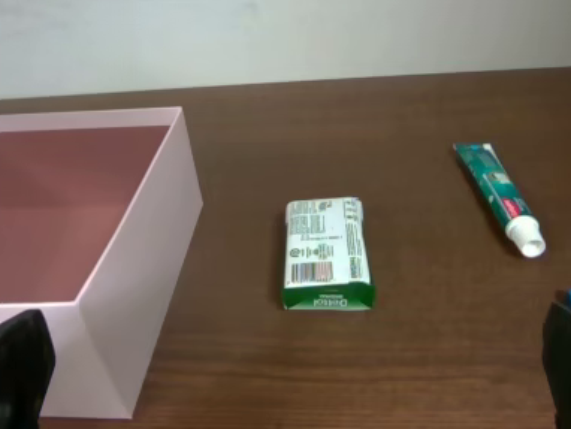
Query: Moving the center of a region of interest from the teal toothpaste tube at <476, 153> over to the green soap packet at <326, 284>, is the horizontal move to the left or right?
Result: left
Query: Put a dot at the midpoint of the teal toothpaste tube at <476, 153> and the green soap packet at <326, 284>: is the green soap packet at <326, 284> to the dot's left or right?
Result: left
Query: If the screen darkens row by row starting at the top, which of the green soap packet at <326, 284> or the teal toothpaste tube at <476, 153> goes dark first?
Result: the teal toothpaste tube
